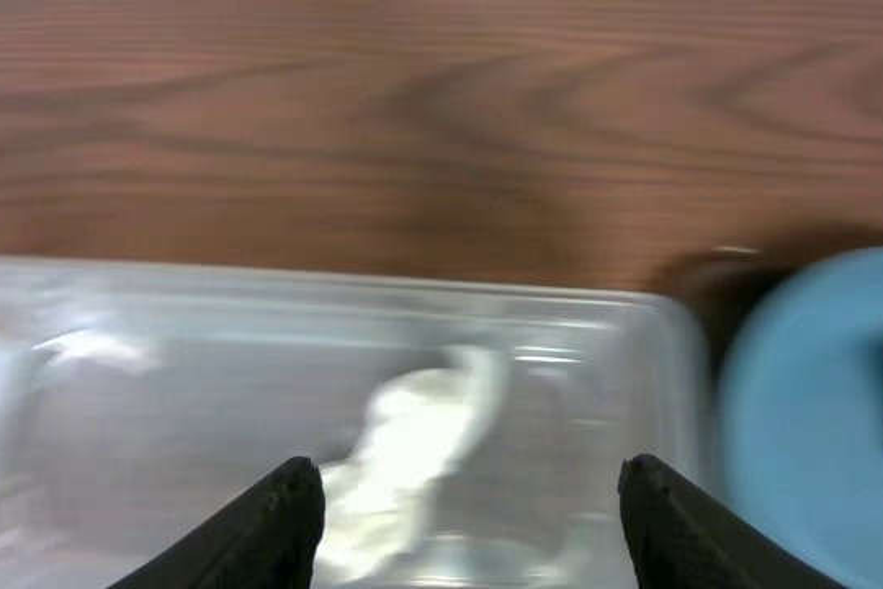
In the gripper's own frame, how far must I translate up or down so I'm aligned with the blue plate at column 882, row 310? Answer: 5.6 centimetres down
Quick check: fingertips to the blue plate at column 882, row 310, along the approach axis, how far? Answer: about 17.5 centimetres
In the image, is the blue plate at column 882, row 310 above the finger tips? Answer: yes
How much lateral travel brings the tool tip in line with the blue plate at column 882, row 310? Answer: 21.9 centimetres right
